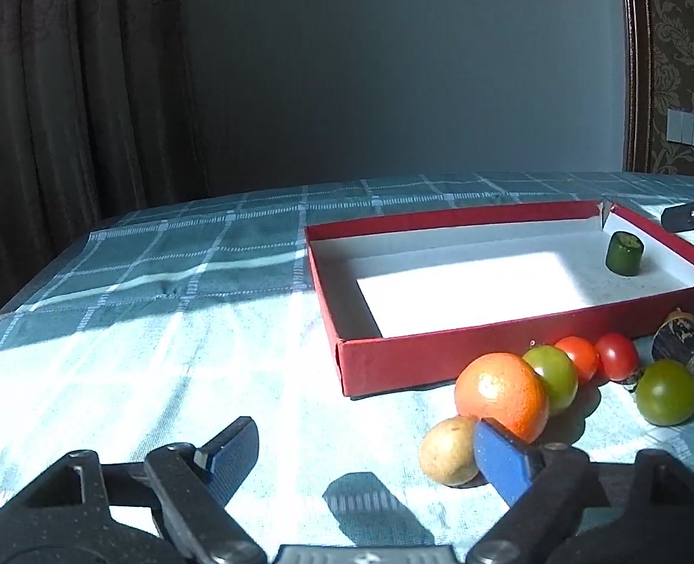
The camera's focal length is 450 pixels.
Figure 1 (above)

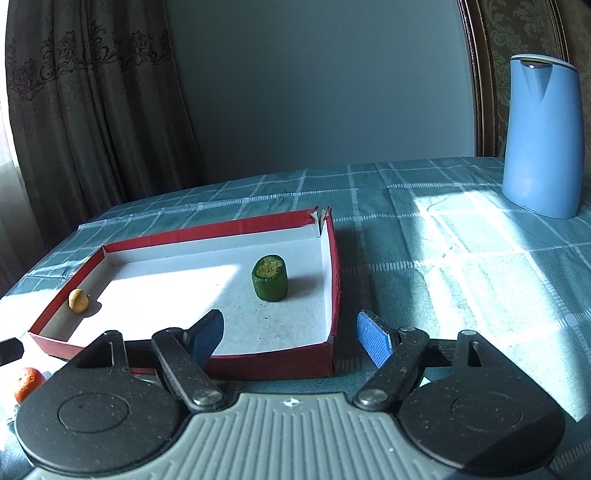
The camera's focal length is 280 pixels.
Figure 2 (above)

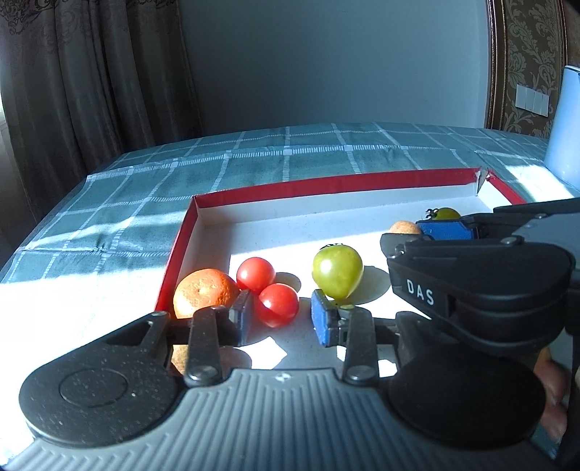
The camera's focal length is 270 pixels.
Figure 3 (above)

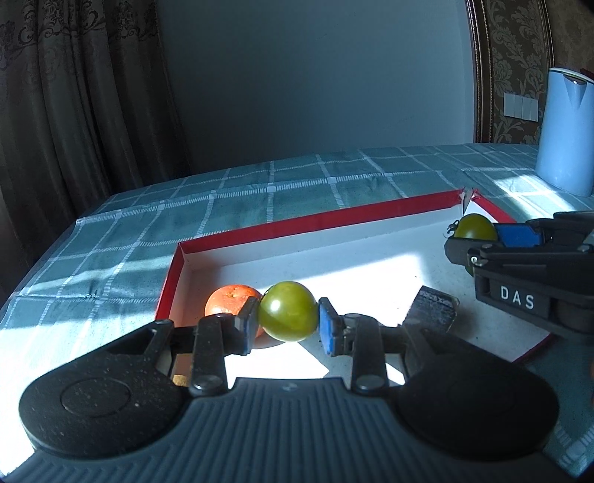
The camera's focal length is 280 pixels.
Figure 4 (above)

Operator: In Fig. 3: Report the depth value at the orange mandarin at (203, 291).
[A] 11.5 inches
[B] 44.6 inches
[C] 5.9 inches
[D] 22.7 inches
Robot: [C] 5.9 inches
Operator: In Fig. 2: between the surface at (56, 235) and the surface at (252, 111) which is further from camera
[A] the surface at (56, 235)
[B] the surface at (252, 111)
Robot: [B] the surface at (252, 111)
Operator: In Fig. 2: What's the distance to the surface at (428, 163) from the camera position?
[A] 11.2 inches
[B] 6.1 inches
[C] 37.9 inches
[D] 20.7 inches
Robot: [D] 20.7 inches
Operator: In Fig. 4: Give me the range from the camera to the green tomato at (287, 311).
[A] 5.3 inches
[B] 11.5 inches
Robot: [A] 5.3 inches
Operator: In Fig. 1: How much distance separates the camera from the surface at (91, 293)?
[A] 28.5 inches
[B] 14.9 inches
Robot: [B] 14.9 inches
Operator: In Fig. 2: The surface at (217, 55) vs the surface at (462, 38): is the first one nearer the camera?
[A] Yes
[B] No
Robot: [B] No
